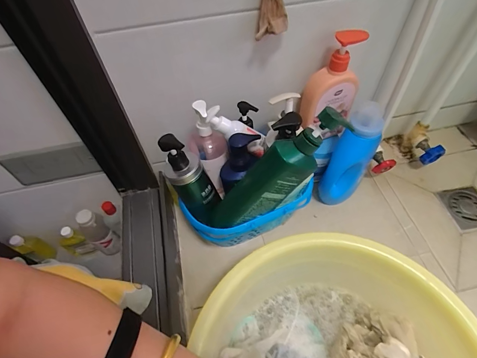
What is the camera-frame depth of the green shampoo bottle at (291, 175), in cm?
46.9
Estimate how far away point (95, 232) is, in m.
0.733
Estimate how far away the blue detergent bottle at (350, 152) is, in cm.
59.4
